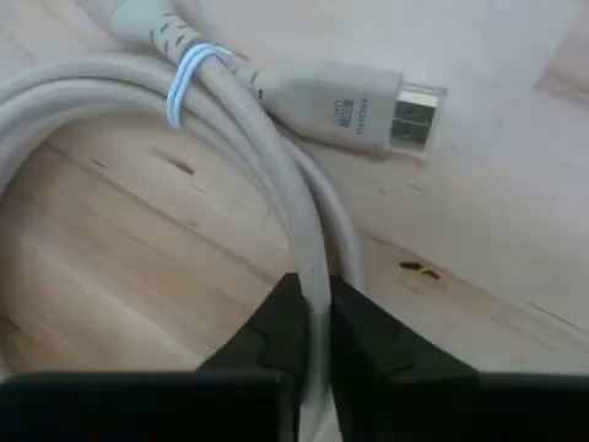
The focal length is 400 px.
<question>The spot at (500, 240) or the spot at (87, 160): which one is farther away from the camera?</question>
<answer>spot at (87, 160)</answer>
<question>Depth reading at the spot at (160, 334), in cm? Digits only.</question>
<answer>12.9</answer>
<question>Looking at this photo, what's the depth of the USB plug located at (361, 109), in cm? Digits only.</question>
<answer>9.8</answer>
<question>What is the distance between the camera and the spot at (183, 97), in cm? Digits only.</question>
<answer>9.9</answer>
